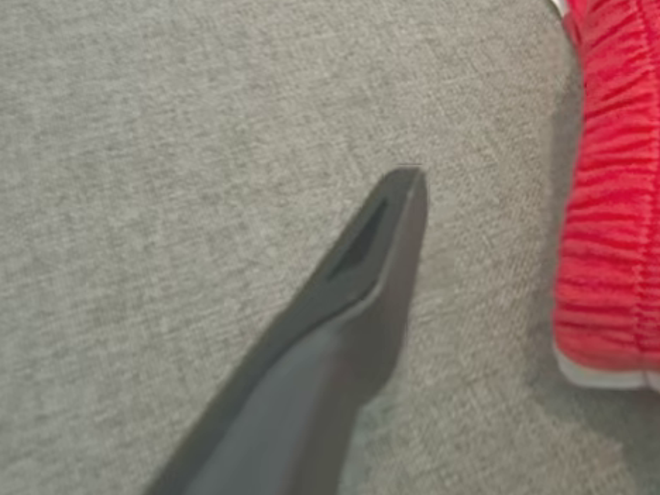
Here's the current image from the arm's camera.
depth of the spot at (57, 439)
Around 11.6 cm.

What is the depth value of the spot at (350, 388)?
I'd say 8.2 cm.

For this image, determine the depth of the elastic waistband at (626, 233).
I'd say 10.1 cm.

